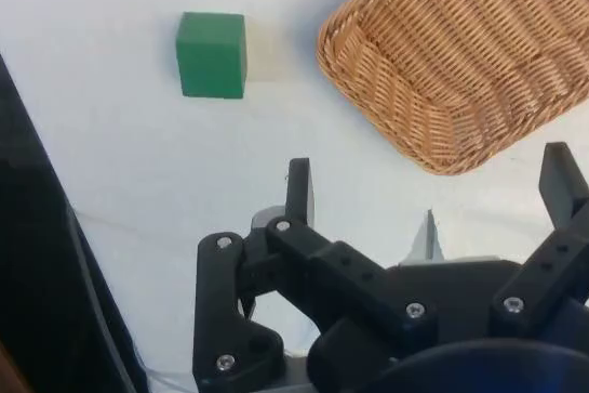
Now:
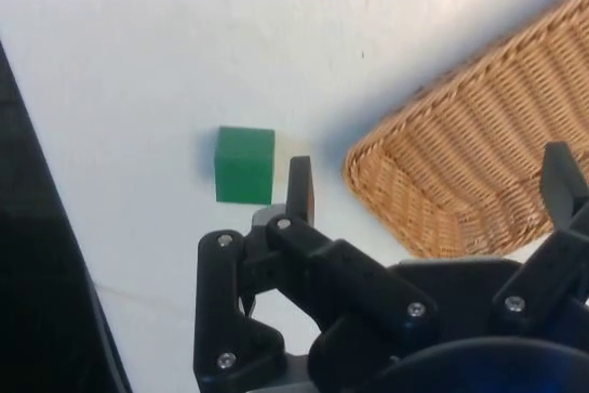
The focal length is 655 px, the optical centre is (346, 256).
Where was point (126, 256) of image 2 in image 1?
[100, 169]
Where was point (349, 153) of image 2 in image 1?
[321, 29]
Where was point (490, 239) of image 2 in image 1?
[485, 134]
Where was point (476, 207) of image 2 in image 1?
[469, 99]
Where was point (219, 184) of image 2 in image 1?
[186, 77]
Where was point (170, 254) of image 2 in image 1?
[146, 166]
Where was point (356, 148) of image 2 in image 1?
[328, 23]
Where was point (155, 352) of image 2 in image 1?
[142, 277]
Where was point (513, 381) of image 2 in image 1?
on the gripper
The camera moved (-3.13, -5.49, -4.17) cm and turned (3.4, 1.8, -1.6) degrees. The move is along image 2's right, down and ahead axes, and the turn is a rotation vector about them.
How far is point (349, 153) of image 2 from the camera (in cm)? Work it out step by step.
In image 1: (321, 29)
Lens distortion: small
Corrected for the turn = (321, 29) rotated by (-3.4, -1.8, 1.6) degrees = (307, 71)
Disparity in y = 71 - 153 = -82 px
Pixels from centre = 71 - 256 = -185 px
Depth = (focal length * move down - pixels from centre * move ahead) / disparity = (655 * (-5.49) - (-185) * (-4.17)) / (-82) = (-3595.95 - 771.45) / (-82) = -4367.4 / (-82) = 53.3 cm
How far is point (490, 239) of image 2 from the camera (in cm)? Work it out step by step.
In image 1: (485, 134)
Lens distortion: small
Corrected for the turn = (485, 134) rotated by (-3.4, -1.8, 1.6) degrees = (465, 178)
Disparity in y = 178 - 239 = -61 px
Pixels from centre = 178 - 256 = -78 px
Depth = (focal length * move down - pixels from centre * move ahead) / disparity = (655 * (-5.49) - (-78) * (-4.17)) / (-61) = (-3595.95 - 325.26) / (-61) = -3921.21 / (-61) = 64.3 cm
